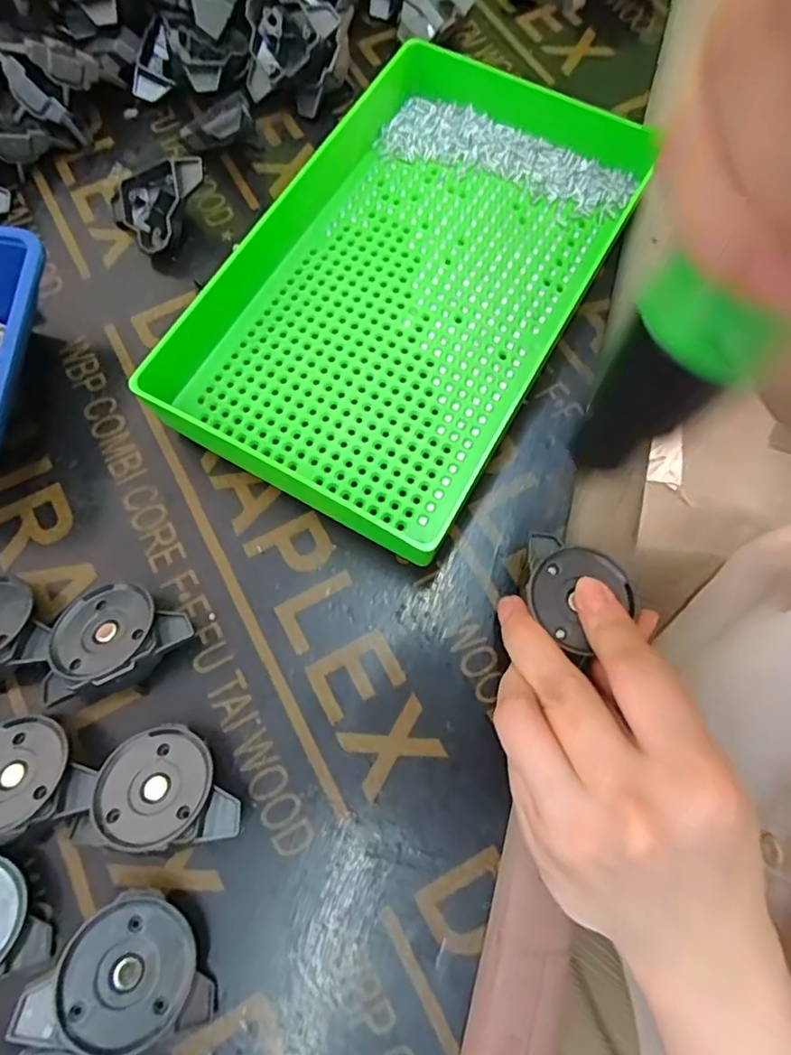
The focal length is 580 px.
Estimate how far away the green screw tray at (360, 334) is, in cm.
28.5
